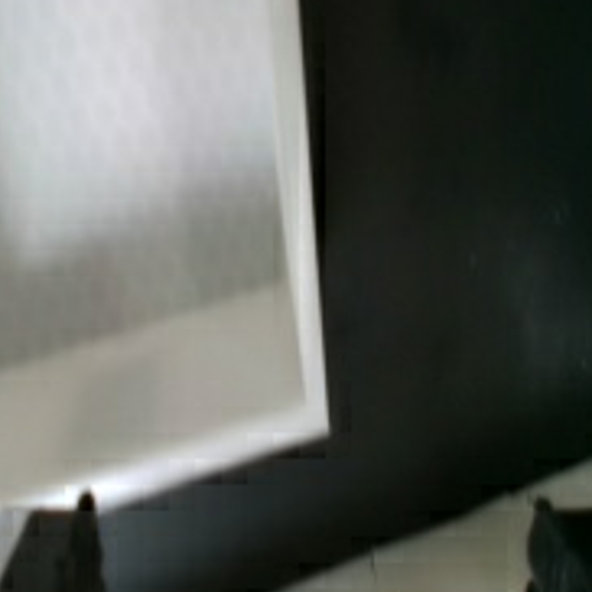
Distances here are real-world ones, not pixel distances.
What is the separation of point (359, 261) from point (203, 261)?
0.05m

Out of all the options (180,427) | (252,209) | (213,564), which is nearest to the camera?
(180,427)

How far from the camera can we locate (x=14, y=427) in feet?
0.45

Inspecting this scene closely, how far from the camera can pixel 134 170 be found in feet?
0.47

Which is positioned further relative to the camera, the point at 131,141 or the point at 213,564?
the point at 213,564

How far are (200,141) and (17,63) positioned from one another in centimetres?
4.8

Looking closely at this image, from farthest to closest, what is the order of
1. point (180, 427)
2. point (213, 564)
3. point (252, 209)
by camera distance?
point (213, 564) → point (252, 209) → point (180, 427)

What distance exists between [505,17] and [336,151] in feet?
0.17

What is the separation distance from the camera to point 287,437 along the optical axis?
4.72 inches

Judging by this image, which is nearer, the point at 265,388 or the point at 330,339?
the point at 265,388

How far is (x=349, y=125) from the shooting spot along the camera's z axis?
14.9 centimetres

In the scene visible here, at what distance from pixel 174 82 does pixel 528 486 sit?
144 millimetres

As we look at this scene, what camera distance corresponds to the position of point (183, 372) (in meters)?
0.14

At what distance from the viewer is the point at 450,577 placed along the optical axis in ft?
0.57

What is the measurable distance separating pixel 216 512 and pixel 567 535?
0.386 feet

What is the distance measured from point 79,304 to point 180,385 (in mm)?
39

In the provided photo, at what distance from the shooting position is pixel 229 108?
0.467ft

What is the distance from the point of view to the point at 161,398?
13.1 centimetres

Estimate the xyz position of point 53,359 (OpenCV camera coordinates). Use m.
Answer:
(-0.072, 0.011, 0.152)

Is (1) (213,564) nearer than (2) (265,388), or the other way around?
(2) (265,388)

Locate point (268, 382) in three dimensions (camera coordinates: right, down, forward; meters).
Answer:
(-0.007, 0.012, 0.128)

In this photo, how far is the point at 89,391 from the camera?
139mm

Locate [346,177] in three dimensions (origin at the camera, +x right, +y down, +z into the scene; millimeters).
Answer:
(15, -20, 152)
